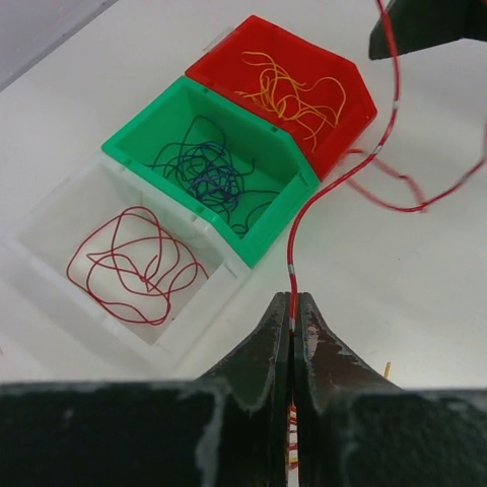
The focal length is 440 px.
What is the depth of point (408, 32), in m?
0.220
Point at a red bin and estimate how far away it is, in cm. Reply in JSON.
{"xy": [284, 78], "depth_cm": 51.9}
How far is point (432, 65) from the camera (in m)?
0.583
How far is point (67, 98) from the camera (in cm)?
54.5
